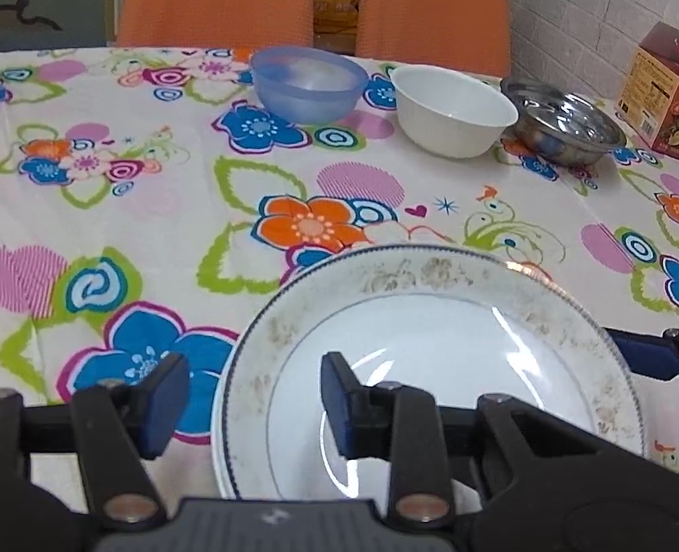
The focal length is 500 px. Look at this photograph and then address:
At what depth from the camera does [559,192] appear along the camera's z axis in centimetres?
42.3

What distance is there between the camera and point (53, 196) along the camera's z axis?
0.286 m

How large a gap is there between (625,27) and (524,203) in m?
0.777

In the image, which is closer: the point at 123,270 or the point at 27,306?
the point at 27,306

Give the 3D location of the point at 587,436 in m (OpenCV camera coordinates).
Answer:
(0.047, 0.030, 0.082)

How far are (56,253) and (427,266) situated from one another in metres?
0.204

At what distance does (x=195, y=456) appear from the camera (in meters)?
0.194

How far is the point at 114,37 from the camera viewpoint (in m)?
1.241

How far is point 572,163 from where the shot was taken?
0.456m

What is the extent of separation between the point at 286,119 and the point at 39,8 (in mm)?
1338

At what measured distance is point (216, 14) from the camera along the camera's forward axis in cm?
82.8

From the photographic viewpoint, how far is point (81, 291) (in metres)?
0.239

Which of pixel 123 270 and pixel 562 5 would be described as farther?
pixel 562 5

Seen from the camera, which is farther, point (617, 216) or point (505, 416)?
point (617, 216)

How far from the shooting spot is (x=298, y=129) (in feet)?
1.335

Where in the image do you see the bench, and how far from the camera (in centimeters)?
(131, 212), 29.1 centimeters

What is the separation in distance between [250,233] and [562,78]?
1064mm

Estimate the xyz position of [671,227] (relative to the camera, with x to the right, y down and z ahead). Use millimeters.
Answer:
(348, -43, 431)

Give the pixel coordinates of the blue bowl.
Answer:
(308, 83)
